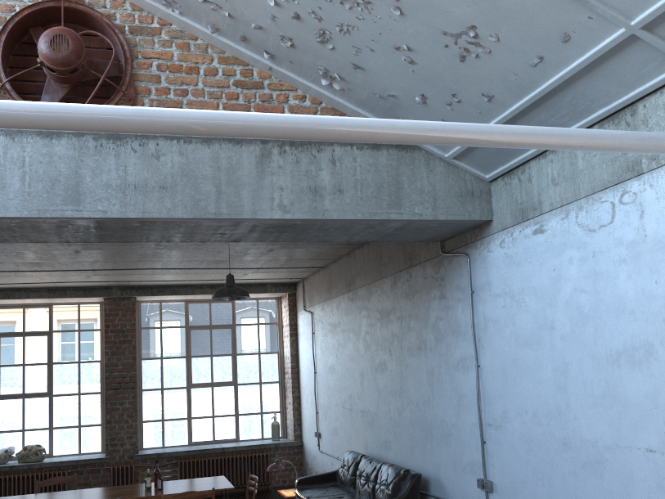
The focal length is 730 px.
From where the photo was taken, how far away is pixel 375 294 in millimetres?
9653

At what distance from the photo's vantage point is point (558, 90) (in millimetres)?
4850

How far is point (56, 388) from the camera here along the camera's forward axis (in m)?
13.7

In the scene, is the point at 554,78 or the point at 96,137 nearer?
the point at 554,78

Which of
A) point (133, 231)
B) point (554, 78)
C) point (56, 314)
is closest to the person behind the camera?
point (554, 78)

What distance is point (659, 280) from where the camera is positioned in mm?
4383

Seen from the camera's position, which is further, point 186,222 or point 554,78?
point 186,222

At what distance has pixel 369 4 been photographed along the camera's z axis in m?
4.81

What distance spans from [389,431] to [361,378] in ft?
4.12

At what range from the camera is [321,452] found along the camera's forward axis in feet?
41.1

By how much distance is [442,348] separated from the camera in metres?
7.52

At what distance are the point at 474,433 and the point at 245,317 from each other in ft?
28.4

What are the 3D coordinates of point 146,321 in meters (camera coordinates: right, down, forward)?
(-3.67, 1.41, 14.36)

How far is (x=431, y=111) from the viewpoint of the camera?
19.0ft

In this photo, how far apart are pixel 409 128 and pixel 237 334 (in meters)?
12.4

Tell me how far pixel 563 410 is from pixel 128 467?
9.63 m

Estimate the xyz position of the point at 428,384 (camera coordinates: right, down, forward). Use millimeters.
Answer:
(1052, 1479, 7903)

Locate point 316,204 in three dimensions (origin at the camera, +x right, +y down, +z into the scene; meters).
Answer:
(-0.13, -0.37, 6.04)

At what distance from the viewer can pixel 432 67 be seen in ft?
17.1

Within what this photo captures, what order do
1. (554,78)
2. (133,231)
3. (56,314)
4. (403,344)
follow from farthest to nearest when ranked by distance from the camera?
(56,314)
(403,344)
(133,231)
(554,78)

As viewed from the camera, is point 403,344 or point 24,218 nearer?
point 24,218

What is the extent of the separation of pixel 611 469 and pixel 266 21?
4053mm

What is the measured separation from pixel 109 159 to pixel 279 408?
32.5 ft
